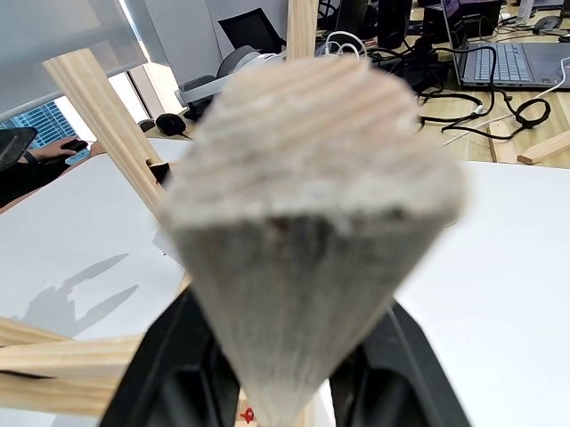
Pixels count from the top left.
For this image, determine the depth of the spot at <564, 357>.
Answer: ~7.2 inches
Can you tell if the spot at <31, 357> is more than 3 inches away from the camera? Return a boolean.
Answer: true
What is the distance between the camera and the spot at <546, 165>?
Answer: ~13.1 inches
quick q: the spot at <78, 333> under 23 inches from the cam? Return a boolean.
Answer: true
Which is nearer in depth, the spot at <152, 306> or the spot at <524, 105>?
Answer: the spot at <152, 306>
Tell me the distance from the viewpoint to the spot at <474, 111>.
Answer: ~16.7 inches
